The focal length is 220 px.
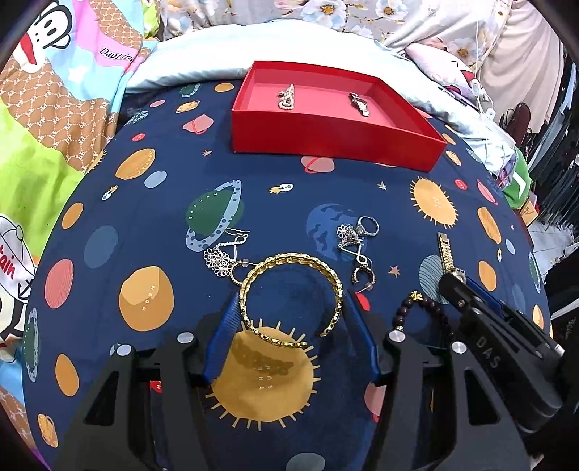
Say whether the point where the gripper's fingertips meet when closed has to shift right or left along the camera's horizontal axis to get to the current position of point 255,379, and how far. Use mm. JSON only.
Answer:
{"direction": "left", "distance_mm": 20}

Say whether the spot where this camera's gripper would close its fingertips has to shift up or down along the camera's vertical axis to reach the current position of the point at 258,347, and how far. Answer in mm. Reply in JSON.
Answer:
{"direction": "down", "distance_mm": 33}

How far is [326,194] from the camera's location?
19.4 centimetres

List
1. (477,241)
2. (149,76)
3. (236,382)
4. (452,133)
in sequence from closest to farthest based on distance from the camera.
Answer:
(236,382) < (477,241) < (149,76) < (452,133)

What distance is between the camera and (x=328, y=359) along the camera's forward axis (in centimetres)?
12.1

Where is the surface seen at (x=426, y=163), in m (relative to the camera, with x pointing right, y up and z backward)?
(0.167, 0.088, -0.225)

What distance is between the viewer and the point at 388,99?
308 millimetres

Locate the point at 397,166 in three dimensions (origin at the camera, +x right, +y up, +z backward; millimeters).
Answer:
(126, 81, -232)

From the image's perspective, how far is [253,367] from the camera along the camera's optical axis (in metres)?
0.11

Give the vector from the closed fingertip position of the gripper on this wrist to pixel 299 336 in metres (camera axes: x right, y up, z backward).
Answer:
(0.006, -0.028, 0.003)

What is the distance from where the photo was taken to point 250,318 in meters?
0.13

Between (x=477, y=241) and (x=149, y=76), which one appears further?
(x=149, y=76)

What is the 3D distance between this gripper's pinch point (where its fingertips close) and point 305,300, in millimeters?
17

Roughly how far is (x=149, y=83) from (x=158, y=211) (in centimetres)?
33.9

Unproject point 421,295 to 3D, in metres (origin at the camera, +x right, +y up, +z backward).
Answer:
(0.101, -0.046, -0.145)

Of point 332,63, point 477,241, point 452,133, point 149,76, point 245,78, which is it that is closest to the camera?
point 477,241

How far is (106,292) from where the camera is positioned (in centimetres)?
12.1

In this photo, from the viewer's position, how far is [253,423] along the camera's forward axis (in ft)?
0.31

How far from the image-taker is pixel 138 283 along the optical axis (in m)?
0.13

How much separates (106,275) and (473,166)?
530mm

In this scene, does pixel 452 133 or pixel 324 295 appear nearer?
pixel 324 295

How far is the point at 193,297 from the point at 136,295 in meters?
0.04

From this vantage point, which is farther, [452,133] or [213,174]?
[452,133]

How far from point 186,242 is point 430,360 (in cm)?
16.4

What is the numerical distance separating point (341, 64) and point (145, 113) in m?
0.43

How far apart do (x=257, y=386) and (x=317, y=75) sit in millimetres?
445

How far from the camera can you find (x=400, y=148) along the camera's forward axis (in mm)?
209
